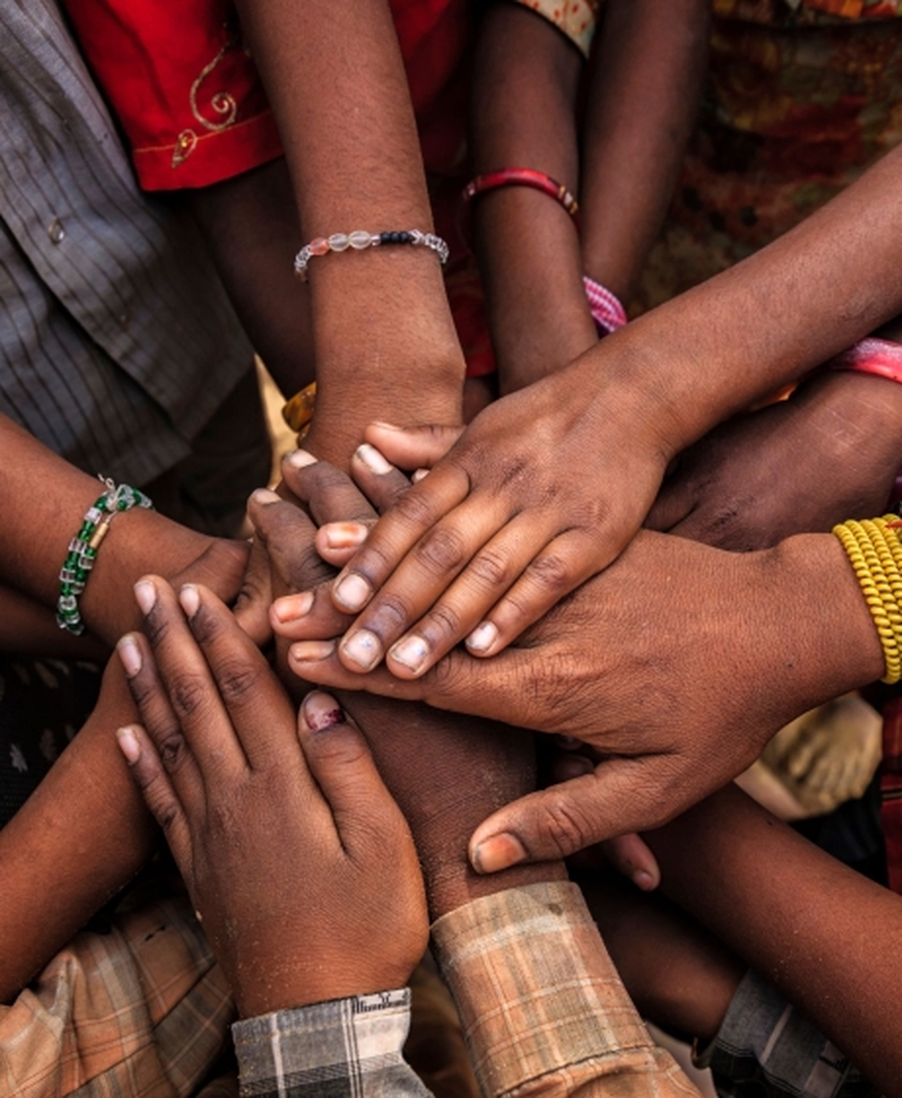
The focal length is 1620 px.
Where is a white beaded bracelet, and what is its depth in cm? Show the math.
Location: (361, 244)
Edge pixels: (295, 257), (440, 238)
Apparent size = √((440 − 295)² + (257 − 238)²) = 146 px
Physical size ≈ 5.6 cm
Depth = focal length × physical size ÷ apparent size = 1620 × 5.6 ÷ 146 = 62.1 cm
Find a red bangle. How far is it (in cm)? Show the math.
Location: (522, 181)
Edge pixels: (471, 181), (575, 199)
Apparent size = √((575 − 471)² + (199 − 181)²) = 106 px
Physical size ≈ 4.5 cm
Depth = focal length × physical size ÷ apparent size = 1620 × 4.5 ÷ 106 = 68.8 cm
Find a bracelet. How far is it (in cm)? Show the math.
Location: (91, 549)
Edge pixels: (57, 624), (120, 485)
Apparent size = √((120 − 57)² + (624 − 485)²) = 153 px
Physical size ≈ 5.9 cm
Depth = focal length × physical size ÷ apparent size = 1620 × 5.9 ÷ 153 = 62.5 cm
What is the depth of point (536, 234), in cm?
67.8
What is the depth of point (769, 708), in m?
0.576
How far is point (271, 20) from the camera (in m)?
0.615
